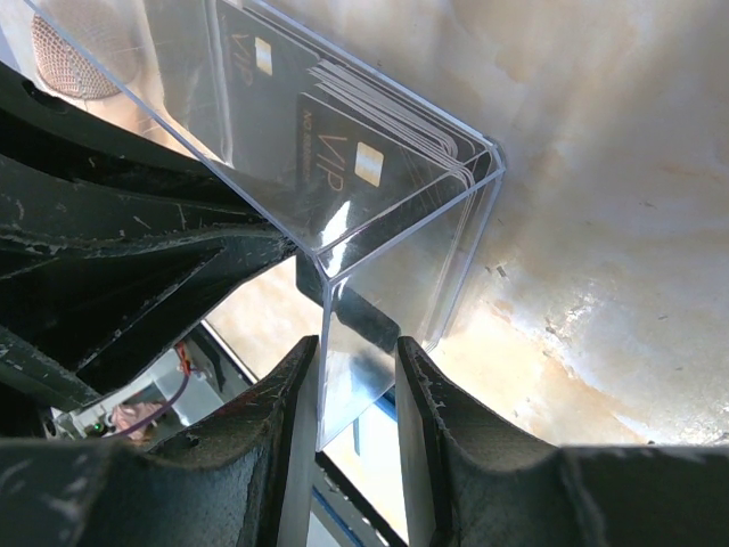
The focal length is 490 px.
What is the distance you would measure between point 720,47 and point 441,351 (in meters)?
0.134

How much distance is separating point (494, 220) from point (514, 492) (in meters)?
0.106

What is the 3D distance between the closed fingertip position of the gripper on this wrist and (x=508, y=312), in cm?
4.8

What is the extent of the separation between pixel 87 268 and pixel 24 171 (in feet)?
0.083

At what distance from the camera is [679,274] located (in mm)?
107

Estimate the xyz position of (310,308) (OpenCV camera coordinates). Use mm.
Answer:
(-29, 19, 267)

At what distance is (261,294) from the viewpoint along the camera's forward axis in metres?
0.316

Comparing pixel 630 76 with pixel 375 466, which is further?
pixel 375 466

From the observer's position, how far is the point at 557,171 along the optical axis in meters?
0.117

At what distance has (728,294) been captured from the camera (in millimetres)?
101

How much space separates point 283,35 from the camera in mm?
161

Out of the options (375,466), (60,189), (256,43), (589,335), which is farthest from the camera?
(375,466)

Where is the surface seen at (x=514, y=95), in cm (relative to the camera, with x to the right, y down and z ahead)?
(3.5, -4.2, 11.6)

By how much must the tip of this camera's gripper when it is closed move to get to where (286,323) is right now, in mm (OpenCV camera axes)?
(-46, 9, 156)

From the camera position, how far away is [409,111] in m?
0.137

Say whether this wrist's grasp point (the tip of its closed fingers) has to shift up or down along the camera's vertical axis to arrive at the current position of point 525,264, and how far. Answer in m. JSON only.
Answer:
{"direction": "up", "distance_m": 0.024}

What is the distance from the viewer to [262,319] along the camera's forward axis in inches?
13.27

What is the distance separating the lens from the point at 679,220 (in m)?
0.101

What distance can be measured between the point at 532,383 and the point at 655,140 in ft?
0.295

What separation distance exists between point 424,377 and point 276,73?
0.115 m

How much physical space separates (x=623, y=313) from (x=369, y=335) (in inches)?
2.66

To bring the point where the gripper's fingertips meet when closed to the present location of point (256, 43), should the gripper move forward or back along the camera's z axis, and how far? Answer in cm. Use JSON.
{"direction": "forward", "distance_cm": 2.1}

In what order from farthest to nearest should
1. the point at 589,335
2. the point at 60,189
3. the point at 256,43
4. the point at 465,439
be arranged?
the point at 256,43 → the point at 589,335 → the point at 60,189 → the point at 465,439

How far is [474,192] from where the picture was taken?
0.130 metres

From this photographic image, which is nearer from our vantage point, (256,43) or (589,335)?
(589,335)

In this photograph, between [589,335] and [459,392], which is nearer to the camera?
[459,392]

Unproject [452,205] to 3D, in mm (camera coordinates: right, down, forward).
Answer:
(23, -18, 129)
